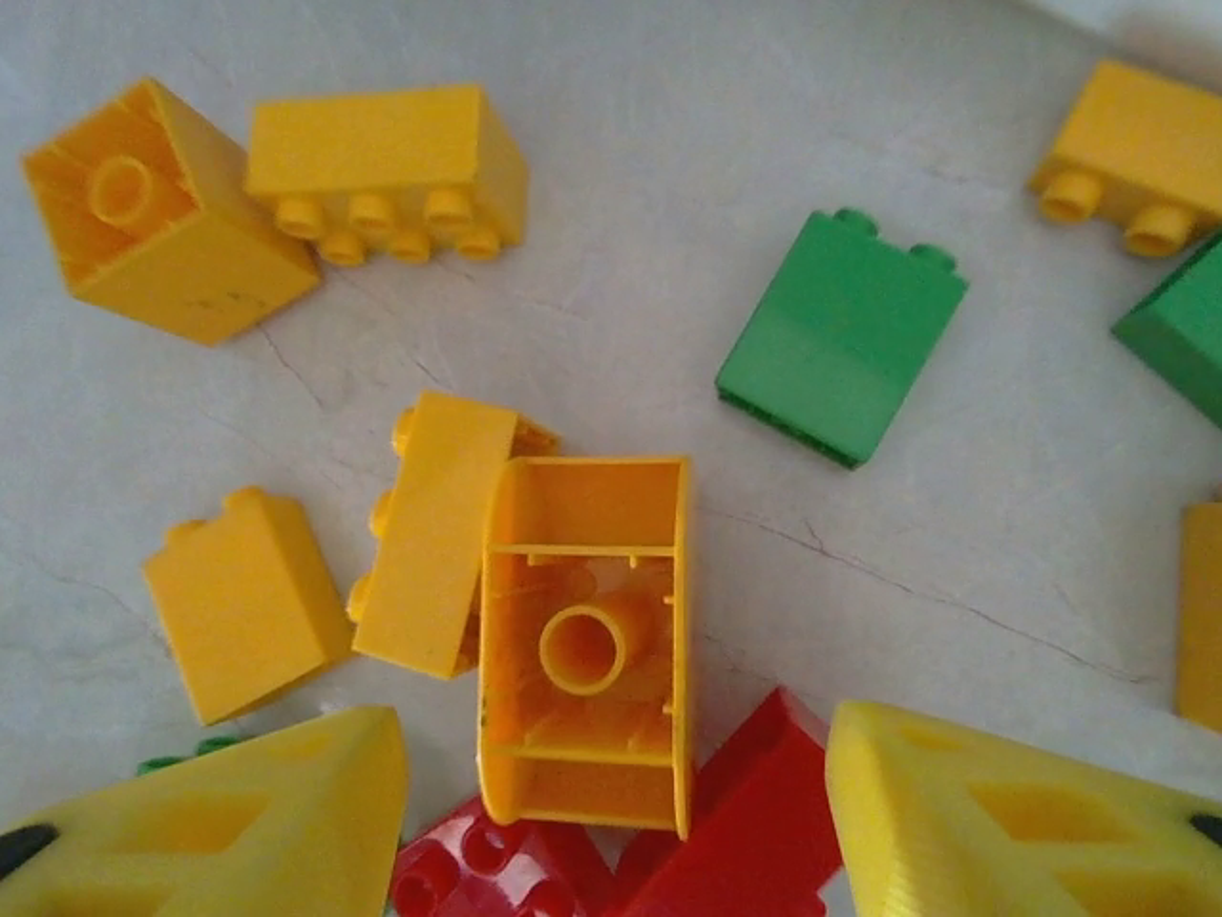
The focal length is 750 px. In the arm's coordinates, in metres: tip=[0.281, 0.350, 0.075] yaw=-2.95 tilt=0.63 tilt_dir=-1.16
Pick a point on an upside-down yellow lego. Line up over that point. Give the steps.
Upside-down yellow lego: at (583, 640)
Where the gripper would land: (640, 707)
Gap right in the picture ≈ -0.009 m
Gap up in the picture ≈ 0.011 m
Picture right, in the arm's axes = (cos(yaw), sin(yaw)) = (cos(-2.95), sin(-2.95)) = (-0.982, -0.190)
Picture up, in the arm's axes = (-sin(yaw), cos(yaw)) = (0.190, -0.982)
Move = gap right * picture right + gap up * picture up = -0.009 * (-0.982, -0.190) + 0.011 * (0.190, -0.982) = (0.011, -0.009) m
New position = tip + move = (0.281, 0.350) + (0.011, -0.009) = (0.292, 0.341) m
Distance to move = sqrt(0.011^2 + (-0.009)^2) = 0.014 m
Lined up before moving (within 0.02 m)? 0.014 < 0.02, so yes
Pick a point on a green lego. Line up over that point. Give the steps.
Green lego: at (841, 335)
Where the gripper would land: (640, 707)
Gap right in the picture ≈ 0.037 m
Gap up in the picture ≈ 0.063 m
Picture right, in the arm's axes = (cos(yaw), sin(yaw)) = (cos(-2.95), sin(-2.95)) = (-0.982, -0.190)
Picture up, in the arm's axes = (-sin(yaw), cos(yaw)) = (0.190, -0.982)
Move = gap right * picture right + gap up * picture up = 0.037 * (-0.982, -0.190) + 0.063 * (0.190, -0.982) = (-0.024, -0.069) m
New position = tip + move = (0.281, 0.350) + (-0.024, -0.069) = (0.257, 0.281) m
Distance to move = sqrt((-0.024)^2 + (-0.069)^2) = 0.073 m
Lined up before moving (within 0.02 m)? 0.073 >= 0.02, so no
